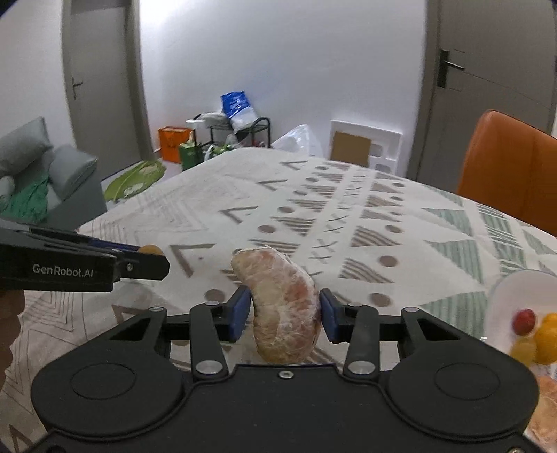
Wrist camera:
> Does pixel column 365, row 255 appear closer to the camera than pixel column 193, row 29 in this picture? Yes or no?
Yes.
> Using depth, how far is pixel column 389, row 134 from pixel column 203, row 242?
They're about 1.48 metres apart.
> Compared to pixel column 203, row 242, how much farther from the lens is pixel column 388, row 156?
By about 1.23 metres.
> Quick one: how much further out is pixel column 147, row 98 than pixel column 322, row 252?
Something like 1.88 metres.
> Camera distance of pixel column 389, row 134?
I'd estimate 1.41 metres.
